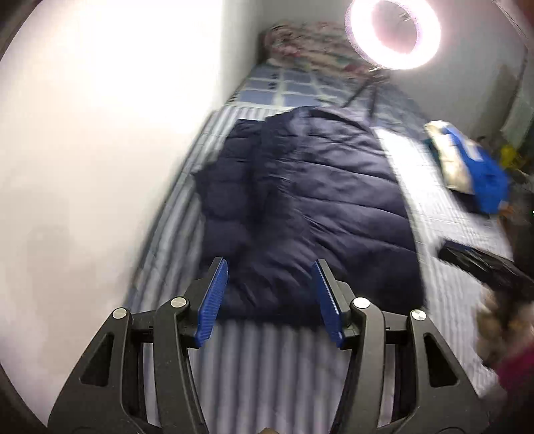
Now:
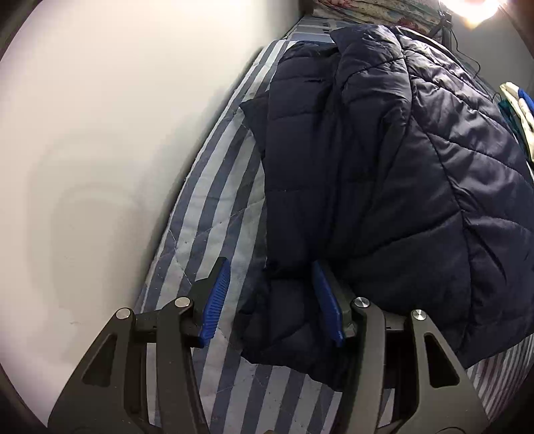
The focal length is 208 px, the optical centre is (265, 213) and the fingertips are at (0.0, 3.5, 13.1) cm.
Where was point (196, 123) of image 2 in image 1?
[160, 188]
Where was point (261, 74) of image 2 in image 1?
[209, 145]
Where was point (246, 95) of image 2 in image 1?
[196, 164]
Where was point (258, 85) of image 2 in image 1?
[205, 156]
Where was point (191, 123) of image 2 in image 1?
[155, 188]
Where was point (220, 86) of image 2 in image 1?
[177, 152]
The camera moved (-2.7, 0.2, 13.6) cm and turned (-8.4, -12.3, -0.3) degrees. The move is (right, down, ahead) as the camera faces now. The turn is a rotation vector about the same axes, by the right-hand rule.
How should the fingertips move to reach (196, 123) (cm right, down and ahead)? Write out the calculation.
Same point in image 1: (160, 188)
Lens distortion: too large to triangulate
Depth by eye ≈ 20.9 cm
Right of the camera ≈ -7.7 cm
Down from the camera ≈ -10.1 cm
From the fingertips = (right, down, depth) − fingertips = (-7.7, -10.1, 20.9) − (0.0, 3.5, 13.1) = (-7.7, -13.6, 7.8) cm
Between the fingers? no
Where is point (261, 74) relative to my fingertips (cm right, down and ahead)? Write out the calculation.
Same point in image 1: (209, 145)
Lens distortion: too large to triangulate
Depth by eye ≈ 24.2 cm
Right of the camera ≈ -0.5 cm
Down from the camera ≈ -19.1 cm
From the fingertips = (right, down, depth) − fingertips = (-0.5, -19.1, 24.2) − (0.0, 3.5, 13.1) = (-0.5, -22.6, 11.1) cm
Between the fingers? no
